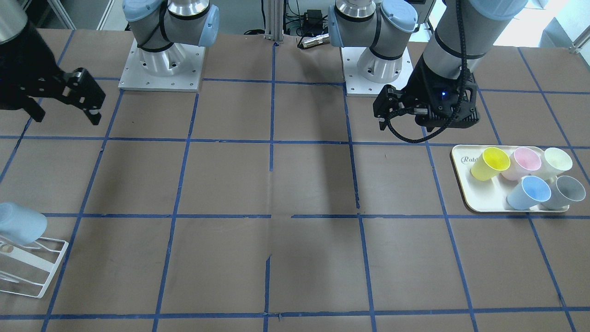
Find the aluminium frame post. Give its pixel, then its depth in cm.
(274, 24), 113.7 cm
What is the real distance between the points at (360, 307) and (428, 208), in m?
0.332
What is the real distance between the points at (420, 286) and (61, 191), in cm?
96.3
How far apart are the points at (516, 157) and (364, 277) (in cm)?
56.5
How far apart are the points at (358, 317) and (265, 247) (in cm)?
27.3
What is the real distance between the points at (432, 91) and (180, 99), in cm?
82.2
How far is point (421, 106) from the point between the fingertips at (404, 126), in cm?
8.9
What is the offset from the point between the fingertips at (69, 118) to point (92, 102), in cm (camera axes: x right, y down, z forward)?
7.2, -1.6, -5.4
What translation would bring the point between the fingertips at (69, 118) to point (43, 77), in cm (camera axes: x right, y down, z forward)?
3.0, -4.1, -9.1
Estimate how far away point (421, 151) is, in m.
0.981
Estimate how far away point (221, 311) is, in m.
0.732
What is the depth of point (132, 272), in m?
0.768
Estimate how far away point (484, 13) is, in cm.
36.1
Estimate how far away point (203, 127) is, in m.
0.986
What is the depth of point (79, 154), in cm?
91.6
